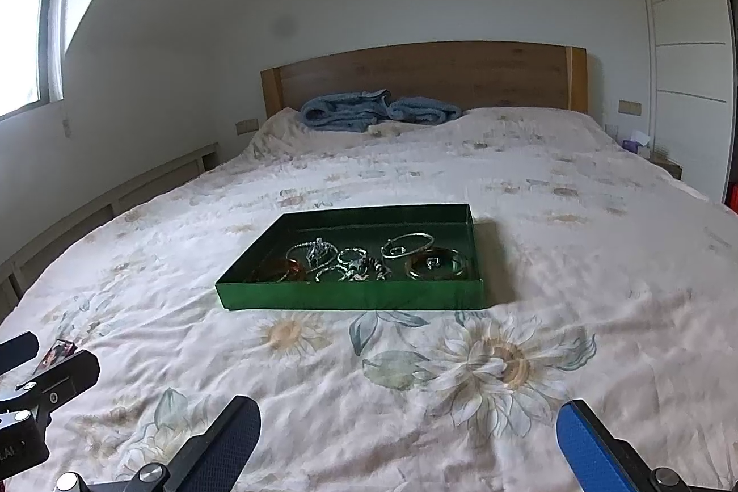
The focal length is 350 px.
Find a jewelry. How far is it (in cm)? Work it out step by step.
Location: (393, 249)
Opposite edges: (380, 252), (433, 237)
Size in pixels = √((433 − 380)² + (252 − 237)²) = 55 px
Actual size ≈ 7.7 cm
Distance = focal length × actual size / size in pixels = 350 × 7.7 / 55 = 49.0 cm
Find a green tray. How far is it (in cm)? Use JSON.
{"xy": [367, 228], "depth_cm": 53.4}
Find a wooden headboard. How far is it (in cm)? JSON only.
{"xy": [468, 75], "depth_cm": 157.9}
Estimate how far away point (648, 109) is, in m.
1.559
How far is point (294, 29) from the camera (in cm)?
153.6
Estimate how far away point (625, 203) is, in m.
0.576
